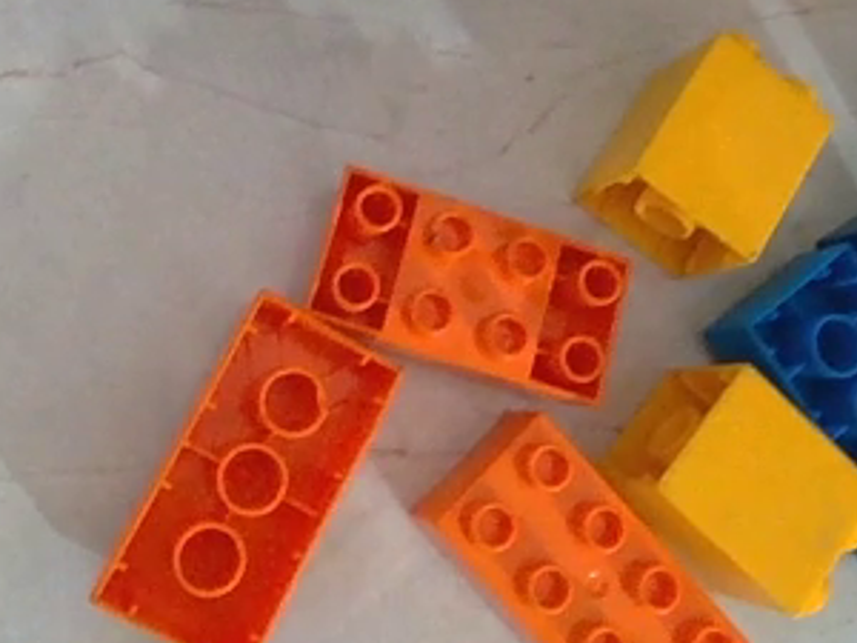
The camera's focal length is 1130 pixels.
will need to grip the orange plastic brick located at <204, 570>, how wide is it
I need it in m. No need to be exact. Leave out the unit.
Answer:
0.03
Give me the range from the camera to the orange plastic brick located at <204, 570>. I need it in m. No need to be exact. Leave out the unit.
Answer:
0.20
How long is the orange plastic brick located at <204, 570> at its longest point in m? No need to be exact. Leave out the unit.
Answer:
0.06
From where this photo was taken, how far away is the blue brick located at <818, 327> in m? No need to be exact. Leave out the unit.
Answer:
0.24
